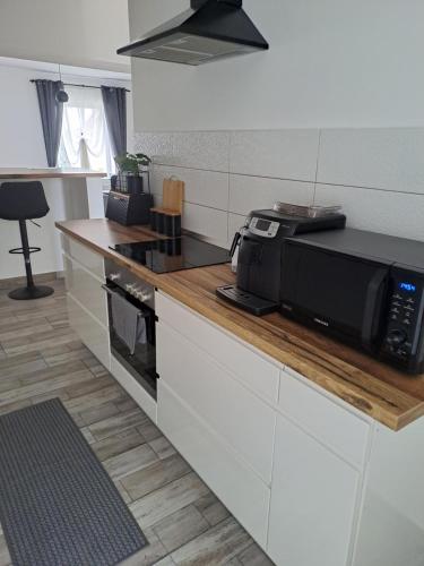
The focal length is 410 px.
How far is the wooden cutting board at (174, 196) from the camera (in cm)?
254.3
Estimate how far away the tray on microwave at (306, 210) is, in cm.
147.1
